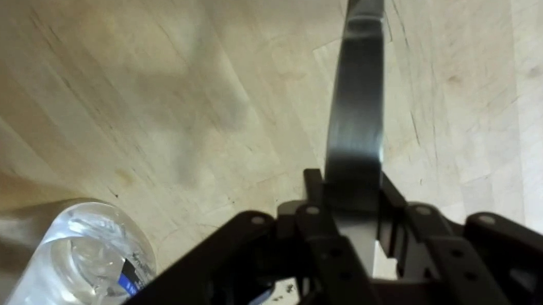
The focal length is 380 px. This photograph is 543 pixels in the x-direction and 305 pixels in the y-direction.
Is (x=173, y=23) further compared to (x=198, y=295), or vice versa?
(x=173, y=23)

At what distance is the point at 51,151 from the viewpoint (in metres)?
0.244

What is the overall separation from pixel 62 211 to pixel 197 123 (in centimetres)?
11.4

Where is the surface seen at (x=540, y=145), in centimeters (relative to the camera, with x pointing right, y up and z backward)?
(19.5, 0.5, -27.4)

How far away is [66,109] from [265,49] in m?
0.127

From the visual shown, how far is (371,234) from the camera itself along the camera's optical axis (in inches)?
5.50

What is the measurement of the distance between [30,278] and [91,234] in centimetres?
4.1

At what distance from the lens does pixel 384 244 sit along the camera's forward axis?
0.141 meters

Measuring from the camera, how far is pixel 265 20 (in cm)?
21.5

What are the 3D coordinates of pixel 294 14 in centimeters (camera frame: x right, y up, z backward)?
(1.3, 7.8, -21.4)

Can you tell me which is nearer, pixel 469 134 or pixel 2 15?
pixel 2 15

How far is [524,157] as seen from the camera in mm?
279

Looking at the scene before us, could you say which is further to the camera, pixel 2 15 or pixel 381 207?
pixel 2 15

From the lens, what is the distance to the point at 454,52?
0.233 metres

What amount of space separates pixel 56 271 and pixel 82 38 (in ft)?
0.522

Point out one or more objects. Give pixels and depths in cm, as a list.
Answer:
- knife (358, 101): 13.3 cm
- bench (461, 101): 25.1 cm

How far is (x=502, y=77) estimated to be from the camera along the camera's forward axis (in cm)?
24.4

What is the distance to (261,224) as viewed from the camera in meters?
0.117
